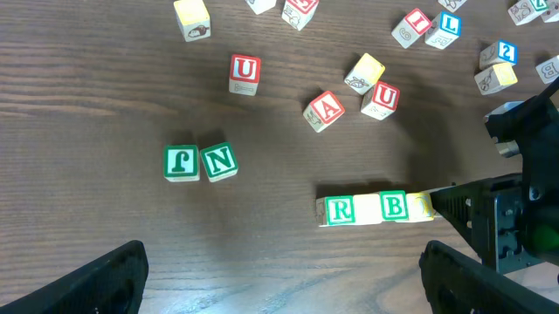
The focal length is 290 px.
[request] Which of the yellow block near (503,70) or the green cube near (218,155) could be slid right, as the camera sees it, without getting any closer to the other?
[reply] the yellow block
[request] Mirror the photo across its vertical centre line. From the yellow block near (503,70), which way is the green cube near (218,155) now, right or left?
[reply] right
